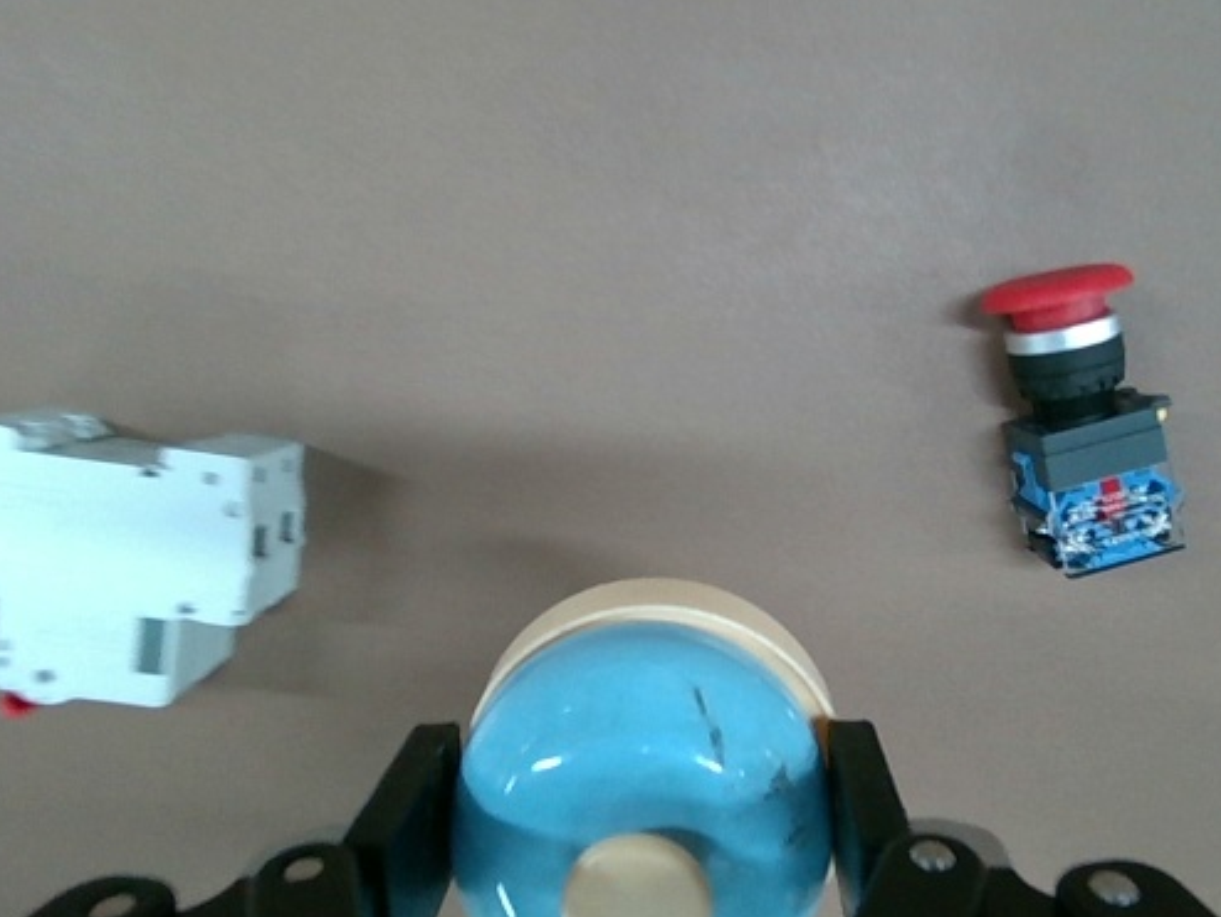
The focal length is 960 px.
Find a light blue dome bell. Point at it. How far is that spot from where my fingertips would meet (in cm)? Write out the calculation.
Where the fingertips would meet: at (641, 765), depth ≈ 16.4 cm
Light blue dome bell: at (641, 831), depth ≈ 12.6 cm
Ahead = object depth - fingertip depth = 12.6 - 16.4 = -3.8 cm
Right of the fingertips ≈ 0.2 cm
Down from the fingertips ≈ -0.5 cm
Total distance = √(ahead² + right² + down²) = √((-3.8)² + 0.2² + (-0.5)²) = 3.8 cm
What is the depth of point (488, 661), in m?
0.274
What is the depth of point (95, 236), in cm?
25.8
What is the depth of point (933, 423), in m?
0.273
